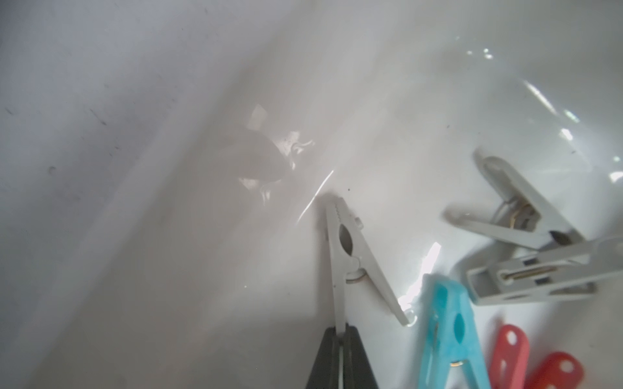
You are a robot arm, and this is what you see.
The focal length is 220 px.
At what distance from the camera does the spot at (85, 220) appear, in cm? 10.2
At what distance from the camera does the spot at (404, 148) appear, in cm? 9.6
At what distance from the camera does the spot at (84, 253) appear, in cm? 10.0
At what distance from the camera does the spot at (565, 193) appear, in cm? 9.8
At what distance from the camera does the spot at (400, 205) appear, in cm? 9.7
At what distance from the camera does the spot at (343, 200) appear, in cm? 9.6
